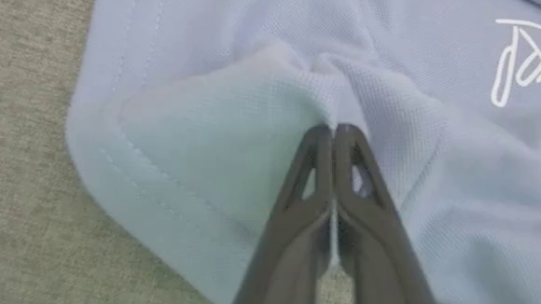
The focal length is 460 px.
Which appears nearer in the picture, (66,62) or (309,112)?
(309,112)

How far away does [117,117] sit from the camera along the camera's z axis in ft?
0.408

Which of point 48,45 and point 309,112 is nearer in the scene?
point 309,112

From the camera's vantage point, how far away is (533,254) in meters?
0.140

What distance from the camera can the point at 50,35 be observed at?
0.137 meters

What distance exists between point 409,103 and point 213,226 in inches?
2.40

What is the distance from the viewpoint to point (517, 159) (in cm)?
14.5

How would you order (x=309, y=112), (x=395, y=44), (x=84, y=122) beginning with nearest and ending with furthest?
1. (x=309, y=112)
2. (x=84, y=122)
3. (x=395, y=44)

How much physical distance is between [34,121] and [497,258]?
0.474 ft

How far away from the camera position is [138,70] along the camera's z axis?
0.138 m

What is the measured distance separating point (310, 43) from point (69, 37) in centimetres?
7.3

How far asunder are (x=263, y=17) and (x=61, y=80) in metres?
0.064

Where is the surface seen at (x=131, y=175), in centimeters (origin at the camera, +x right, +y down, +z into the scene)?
(-3.7, 0.6, 12.8)

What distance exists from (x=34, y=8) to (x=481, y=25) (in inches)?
6.12

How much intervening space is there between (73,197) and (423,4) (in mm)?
134

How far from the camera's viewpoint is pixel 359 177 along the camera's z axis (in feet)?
0.295

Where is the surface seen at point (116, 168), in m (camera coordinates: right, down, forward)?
(-0.041, 0.004, 0.128)

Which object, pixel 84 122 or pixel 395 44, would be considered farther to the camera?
pixel 395 44

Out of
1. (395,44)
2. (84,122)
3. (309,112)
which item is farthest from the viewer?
(395,44)

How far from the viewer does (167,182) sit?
12.7 cm

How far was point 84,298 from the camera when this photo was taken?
0.128 meters

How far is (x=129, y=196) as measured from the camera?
0.422ft

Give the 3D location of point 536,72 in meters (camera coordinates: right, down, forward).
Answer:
(0.104, -0.031, 0.166)
